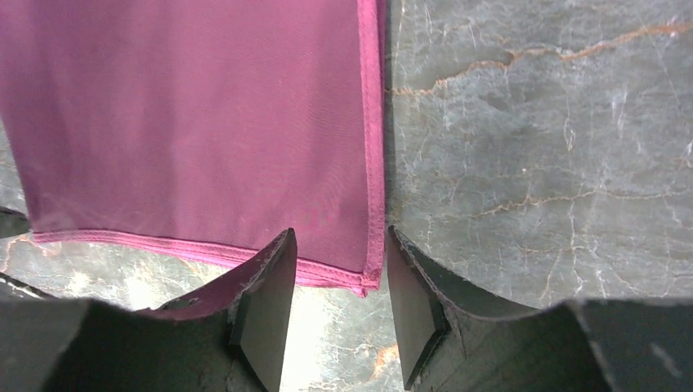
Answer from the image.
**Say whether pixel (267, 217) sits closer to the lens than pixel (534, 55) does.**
No.

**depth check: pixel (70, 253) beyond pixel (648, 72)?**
Yes.

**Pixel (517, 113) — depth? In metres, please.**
Roughly 0.138 m.

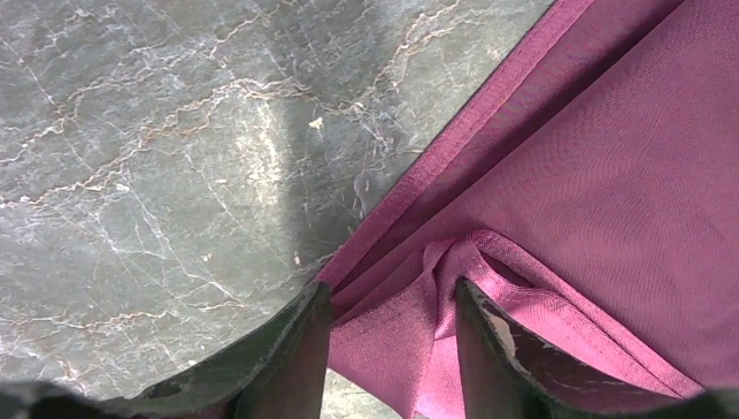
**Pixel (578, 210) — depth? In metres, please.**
Roughly 0.162 m.

